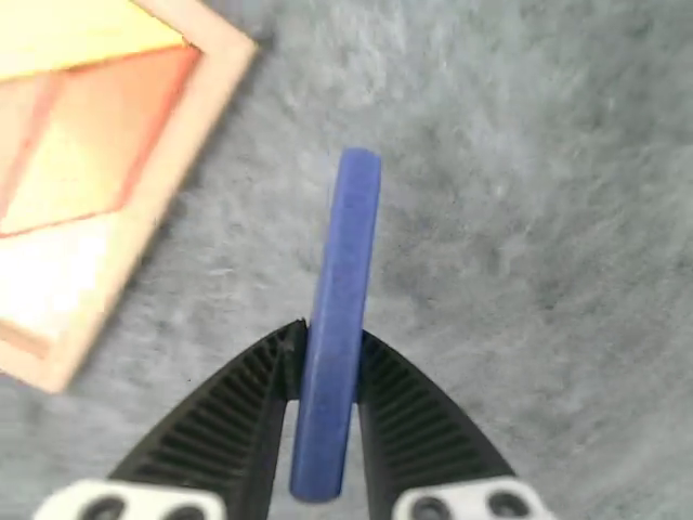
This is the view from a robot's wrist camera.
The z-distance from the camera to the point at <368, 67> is 14.4 centimeters.
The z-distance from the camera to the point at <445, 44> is 14.4 centimeters.
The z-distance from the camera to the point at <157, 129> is 13.4 centimeters.
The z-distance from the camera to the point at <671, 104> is 15.6 centimeters.
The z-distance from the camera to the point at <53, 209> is 13.7 centimeters.
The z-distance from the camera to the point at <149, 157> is 13.5 centimeters.
